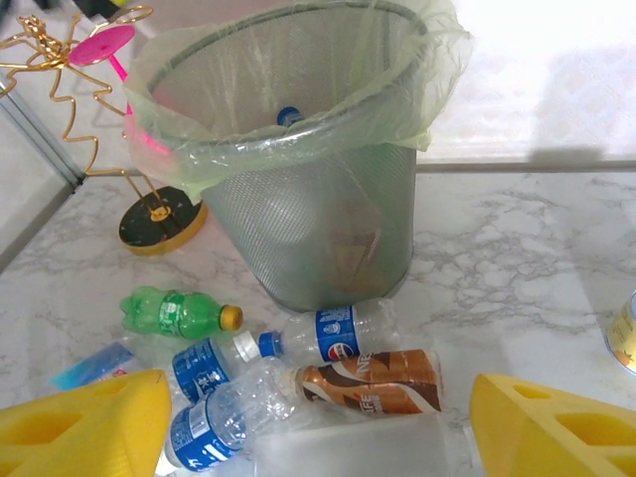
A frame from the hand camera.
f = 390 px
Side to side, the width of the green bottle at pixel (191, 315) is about fifty-five millimetres.
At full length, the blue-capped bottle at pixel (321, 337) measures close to one hundred fifty-two millimetres.
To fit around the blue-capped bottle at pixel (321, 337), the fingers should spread fifty-three millimetres.
